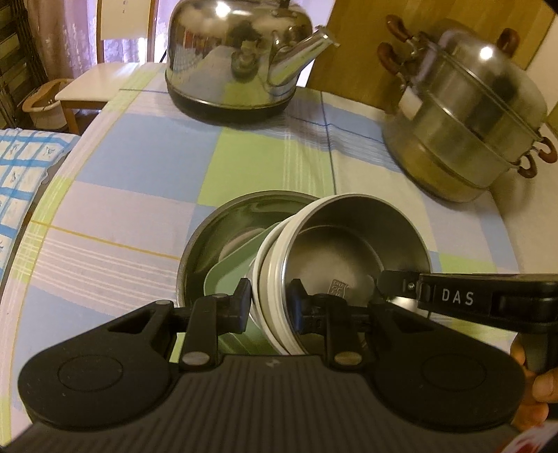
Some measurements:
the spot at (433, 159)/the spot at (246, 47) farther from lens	The spot at (433, 159).
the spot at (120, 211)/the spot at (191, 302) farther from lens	The spot at (120, 211).
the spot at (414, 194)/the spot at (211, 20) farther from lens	The spot at (414, 194).
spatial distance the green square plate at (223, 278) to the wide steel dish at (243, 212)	7.0 cm.
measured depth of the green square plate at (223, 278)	24.9 cm.
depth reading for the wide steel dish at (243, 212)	26.5 cm.
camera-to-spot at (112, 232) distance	24.7 cm.
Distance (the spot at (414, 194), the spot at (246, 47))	34.2 cm.
